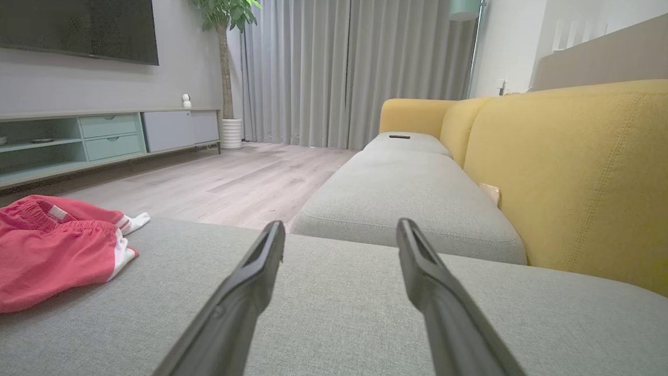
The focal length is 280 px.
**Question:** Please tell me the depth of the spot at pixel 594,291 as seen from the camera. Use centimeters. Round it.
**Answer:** 36

